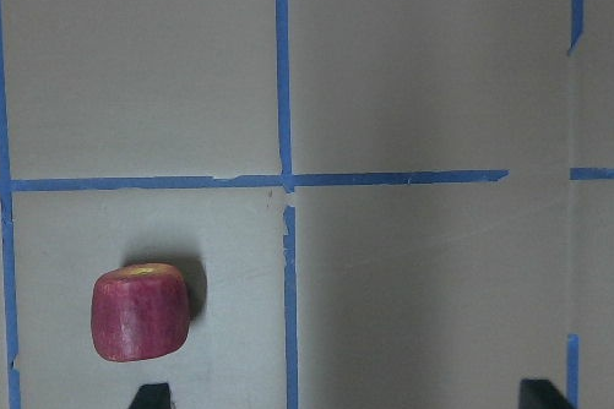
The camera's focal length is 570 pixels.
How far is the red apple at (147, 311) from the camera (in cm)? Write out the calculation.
Real size ≈ 7.2 cm
Edge pixels: (91, 317), (187, 307)
Size in pixels = √((187 − 91)² + (317 − 307)²) = 97 px
Depth = focal length × real size ÷ size in pixels = 570 × 7.2 ÷ 97 = 42.3 cm
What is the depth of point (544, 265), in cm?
48.2
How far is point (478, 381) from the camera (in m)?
0.491
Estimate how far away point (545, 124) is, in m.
0.472
